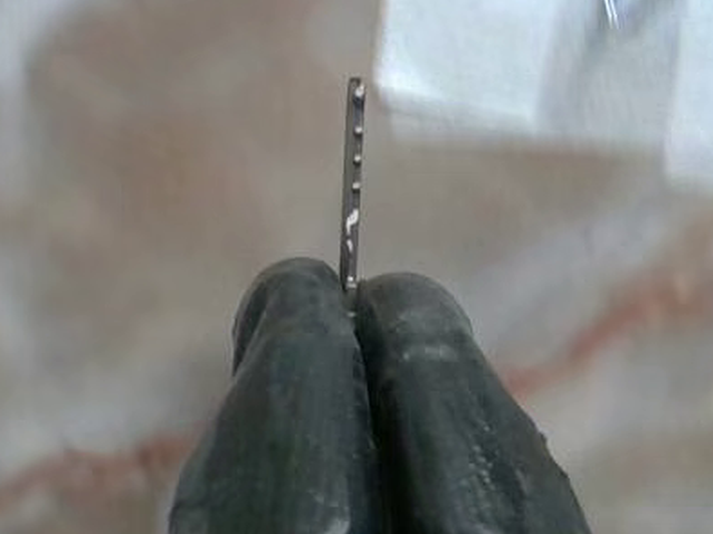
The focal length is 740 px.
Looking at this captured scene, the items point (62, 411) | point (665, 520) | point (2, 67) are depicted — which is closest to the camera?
point (2, 67)

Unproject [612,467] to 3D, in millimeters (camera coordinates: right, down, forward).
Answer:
(62, 49, 184)

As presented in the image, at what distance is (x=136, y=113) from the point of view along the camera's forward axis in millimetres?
127

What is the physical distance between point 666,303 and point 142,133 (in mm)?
122

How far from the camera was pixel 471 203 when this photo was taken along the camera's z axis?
5.93 inches

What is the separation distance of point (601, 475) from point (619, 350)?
33mm

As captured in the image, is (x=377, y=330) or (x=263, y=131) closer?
(x=377, y=330)

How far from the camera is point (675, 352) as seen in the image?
0.583ft

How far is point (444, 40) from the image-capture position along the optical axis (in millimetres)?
138

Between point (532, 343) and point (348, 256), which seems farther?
point (532, 343)

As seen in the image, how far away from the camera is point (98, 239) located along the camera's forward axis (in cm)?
13.3

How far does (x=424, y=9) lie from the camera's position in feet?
0.443

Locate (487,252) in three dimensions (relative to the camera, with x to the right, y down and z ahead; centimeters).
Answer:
(2.7, -0.3, 15.5)

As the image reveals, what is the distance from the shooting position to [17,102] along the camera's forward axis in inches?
4.77

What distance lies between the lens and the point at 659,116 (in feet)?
0.509

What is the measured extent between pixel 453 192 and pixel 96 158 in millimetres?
69

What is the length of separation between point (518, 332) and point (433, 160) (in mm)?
45
